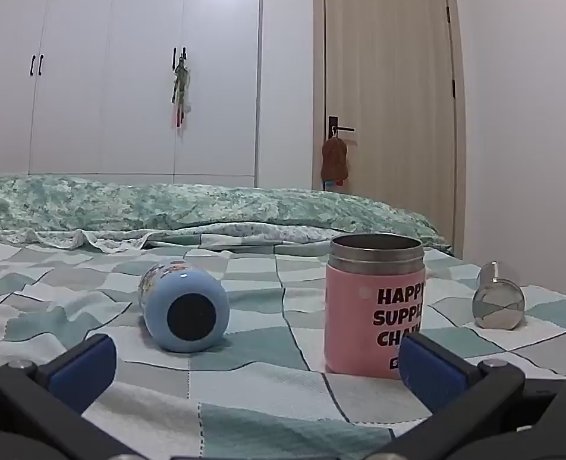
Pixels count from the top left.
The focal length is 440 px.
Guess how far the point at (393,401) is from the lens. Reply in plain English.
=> About 0.30 meters.
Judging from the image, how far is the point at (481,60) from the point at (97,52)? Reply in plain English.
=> Looks like 2.24 meters.
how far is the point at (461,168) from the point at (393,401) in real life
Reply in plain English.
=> It's about 2.51 meters.
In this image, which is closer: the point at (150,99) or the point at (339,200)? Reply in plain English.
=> The point at (339,200) is nearer the lens.
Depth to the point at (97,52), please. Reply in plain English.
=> It's roughly 2.24 meters from the lens.
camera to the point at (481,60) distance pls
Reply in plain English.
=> 2.32 meters, roughly.
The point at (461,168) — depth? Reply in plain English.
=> 2.54 meters from the camera.
